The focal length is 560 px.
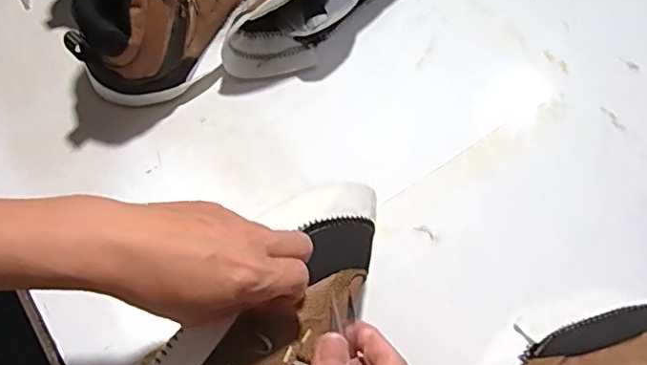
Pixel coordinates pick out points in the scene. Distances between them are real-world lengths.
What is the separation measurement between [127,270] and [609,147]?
49.7 cm

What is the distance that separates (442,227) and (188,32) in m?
0.278

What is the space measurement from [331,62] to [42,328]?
36.7cm

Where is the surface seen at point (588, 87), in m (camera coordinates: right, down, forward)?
(0.275, -0.103, 0.640)

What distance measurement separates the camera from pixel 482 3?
0.688 m

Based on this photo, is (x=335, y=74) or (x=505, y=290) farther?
(x=335, y=74)

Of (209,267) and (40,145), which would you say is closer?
(209,267)

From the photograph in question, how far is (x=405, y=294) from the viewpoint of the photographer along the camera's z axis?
47.0 centimetres

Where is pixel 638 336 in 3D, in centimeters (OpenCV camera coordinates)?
(21.5, 10.5, 44.3)

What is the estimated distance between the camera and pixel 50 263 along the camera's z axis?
10.43 inches

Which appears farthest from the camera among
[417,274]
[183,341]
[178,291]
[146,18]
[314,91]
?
[314,91]

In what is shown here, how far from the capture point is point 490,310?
1.559ft

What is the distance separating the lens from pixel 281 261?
323mm

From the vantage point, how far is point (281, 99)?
0.550 metres

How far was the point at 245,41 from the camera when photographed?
0.552 m

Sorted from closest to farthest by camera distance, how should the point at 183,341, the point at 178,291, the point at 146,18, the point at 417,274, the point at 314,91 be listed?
the point at 178,291 < the point at 183,341 < the point at 146,18 < the point at 417,274 < the point at 314,91

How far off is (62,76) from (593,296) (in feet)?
1.634

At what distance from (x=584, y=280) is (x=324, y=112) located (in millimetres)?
259

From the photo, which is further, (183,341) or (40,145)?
(40,145)

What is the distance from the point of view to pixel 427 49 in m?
0.631

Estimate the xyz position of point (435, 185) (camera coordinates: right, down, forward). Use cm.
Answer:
(9.7, 0.2, 52.8)

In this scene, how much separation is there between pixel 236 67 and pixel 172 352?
0.979 feet

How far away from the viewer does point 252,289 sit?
302 millimetres
